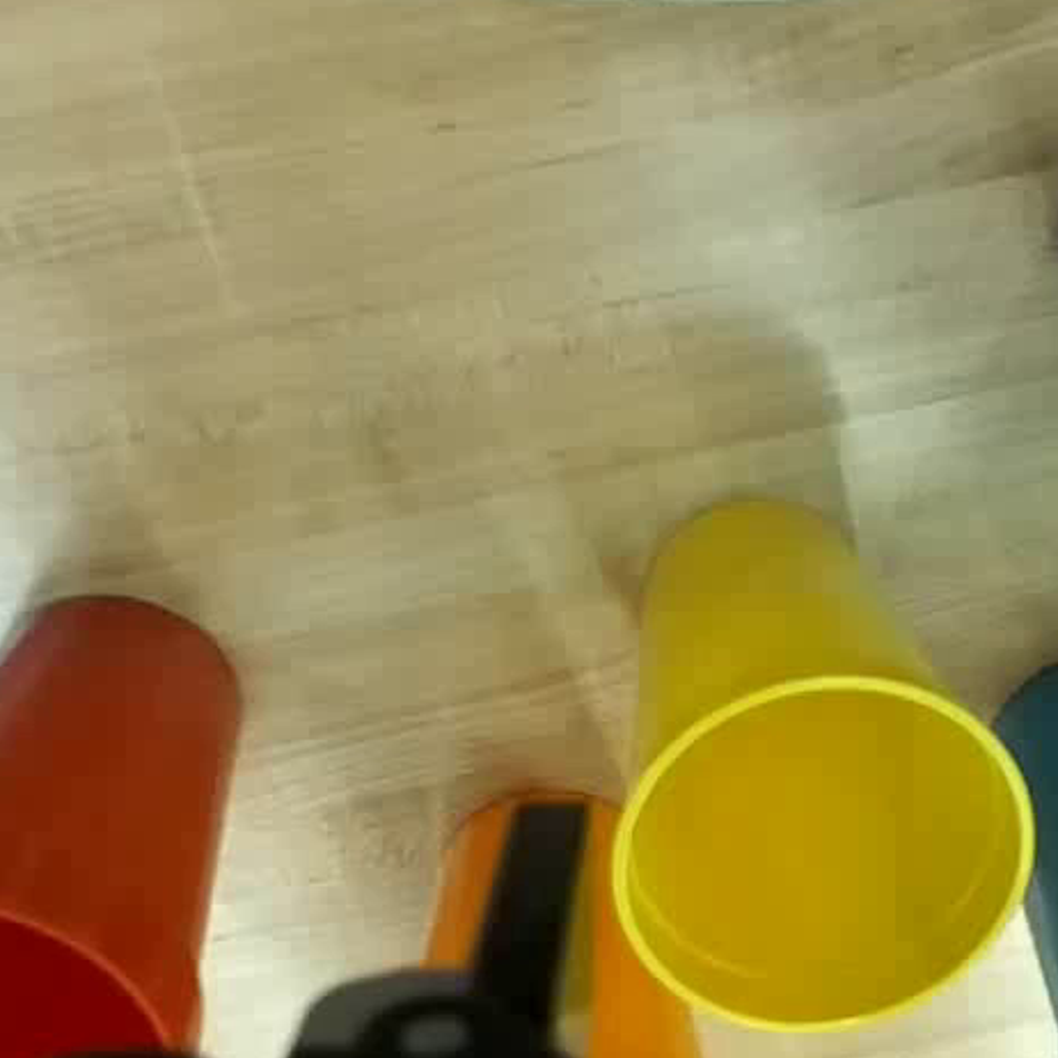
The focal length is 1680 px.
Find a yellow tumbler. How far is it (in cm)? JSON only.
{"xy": [825, 837], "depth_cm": 40.1}
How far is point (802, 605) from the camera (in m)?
0.364
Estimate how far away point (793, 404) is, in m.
0.429
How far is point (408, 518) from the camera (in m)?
0.433
